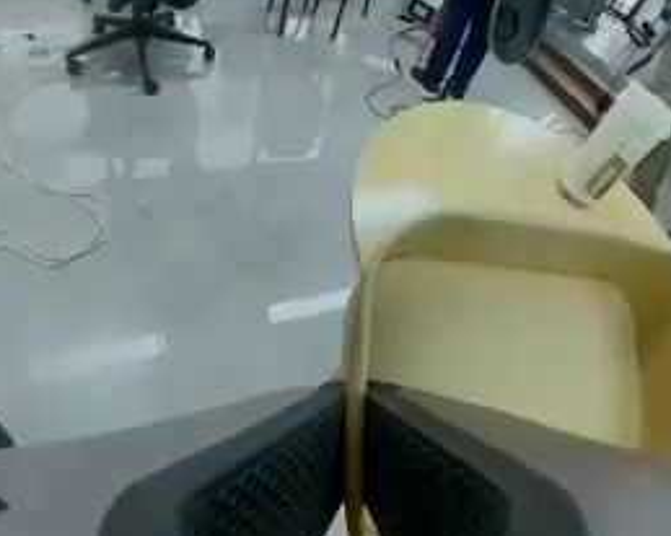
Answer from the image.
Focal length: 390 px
Q: Find the distance between the spot at pixel (200, 9) and the camera.
Options: 2.95 metres | 1.87 metres
A: 1.87 metres
Q: Looking at this photo, what's the depth of the spot at pixel (250, 58)?
Options: 0.89 metres | 1.73 metres
A: 1.73 metres
Q: Out of the spot at pixel (244, 135) and the spot at pixel (579, 63), which is closer in?
Options: the spot at pixel (244, 135) | the spot at pixel (579, 63)
A: the spot at pixel (244, 135)
Q: Is the distance from the camera to the spot at pixel (286, 226) greater than the distance to the spot at pixel (172, 24)?
Options: Yes | No
A: No
Q: Need depth of the spot at pixel (141, 47) from the camera.
Options: 1.38 metres | 2.05 metres
A: 1.38 metres
